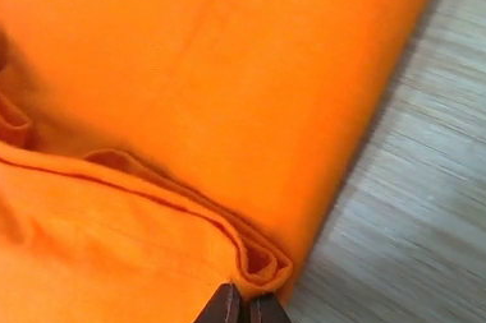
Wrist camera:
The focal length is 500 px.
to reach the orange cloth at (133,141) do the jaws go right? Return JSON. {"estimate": false}
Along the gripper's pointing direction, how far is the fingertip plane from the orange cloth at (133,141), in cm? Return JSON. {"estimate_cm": 5.3}
